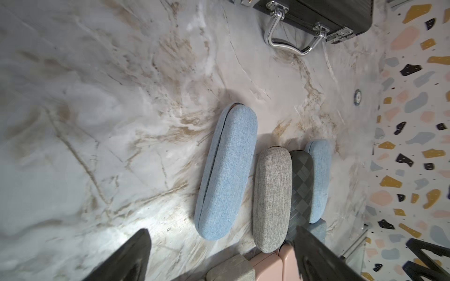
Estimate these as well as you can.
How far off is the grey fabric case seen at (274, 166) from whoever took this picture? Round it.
22 centimeters
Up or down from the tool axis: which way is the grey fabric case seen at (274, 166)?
Down
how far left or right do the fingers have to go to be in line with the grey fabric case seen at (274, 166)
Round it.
Right by 7 centimeters
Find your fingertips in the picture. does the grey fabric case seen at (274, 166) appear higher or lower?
Higher
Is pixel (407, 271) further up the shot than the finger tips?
No
